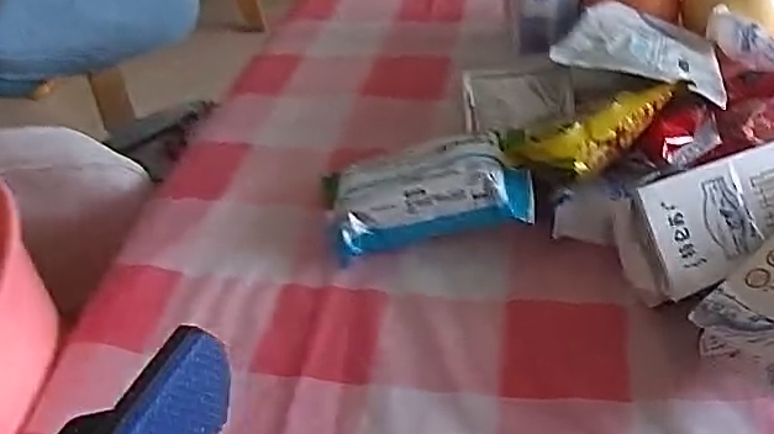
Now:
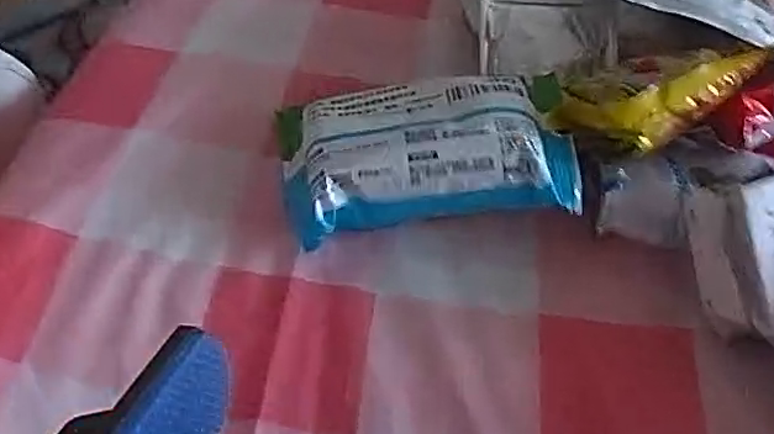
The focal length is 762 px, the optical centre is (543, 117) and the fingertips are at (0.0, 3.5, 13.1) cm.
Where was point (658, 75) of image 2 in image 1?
[584, 115]
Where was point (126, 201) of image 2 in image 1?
[215, 247]
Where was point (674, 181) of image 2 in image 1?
[609, 194]
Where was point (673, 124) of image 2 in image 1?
[603, 151]
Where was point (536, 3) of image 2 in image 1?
[504, 75]
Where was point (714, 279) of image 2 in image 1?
[631, 261]
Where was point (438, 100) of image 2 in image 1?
[430, 154]
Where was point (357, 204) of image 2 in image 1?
[373, 231]
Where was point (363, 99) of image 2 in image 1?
[382, 160]
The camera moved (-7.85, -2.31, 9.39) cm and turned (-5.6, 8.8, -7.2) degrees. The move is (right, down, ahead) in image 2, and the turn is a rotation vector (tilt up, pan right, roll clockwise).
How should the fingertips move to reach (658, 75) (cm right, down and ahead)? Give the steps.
In image 1: (584, 115)
Lens distortion: small
Without the rotation = (584, 115) rotated by (5.6, -8.8, 7.2) degrees = (471, 38)
Disparity in x = 471 - 658 = -187 px
Pixels from centre = 471 - 543 = -72 px
Depth = (focal length * move right - pixels from centre * move ahead) / disparity = (762 * (-7.85) - (-72) * 9.39) / (-187) = (-5981.7 - (-676.08)) / (-187) = -5305.62 / (-187) = 28.4 cm
Right of the camera = (x - centre x) * depth / focal length = (658 - 543) * 28.4 / 762 = 4.3 cm
Down from the camera = (y - centre y) * depth / focal length = (75 - 117) * 28.4 / 762 = -1.6 cm
Offset = (right, down, depth) - fingertips = (4.3, -1.6, 28.4) - (0.0, 3.5, 13.1) = (4.3, -5.1, 15.3) cm
Between the fingers? no
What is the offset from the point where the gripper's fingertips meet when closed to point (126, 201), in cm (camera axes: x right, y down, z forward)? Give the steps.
In image 1: (215, 247)
Lens distortion: large, but it mostly cancels out here
Without the rotation = (215, 247) rotated by (5.6, -8.8, 7.2) degrees = (59, 126)
Disparity in y = 126 - 201 = -75 px
Pixels from centre = 126 - 117 = 9 px
Depth = (focal length * move down - pixels from centre * move ahead) / disparity = (762 * (-2.31) - 9 * 9.39) / (-75) = (-1760.22 - 84.51) / (-75) = -1844.73 / (-75) = 24.6 cm
Right of the camera ≈ -15.2 cm
Down from the camera ≈ 3.0 cm
Offset = (right, down, depth) - fingertips = (-15.2, 3.0, 24.6) - (0.0, 3.5, 13.1) = (-15.2, -0.5, 11.5) cm
Between the fingers? no
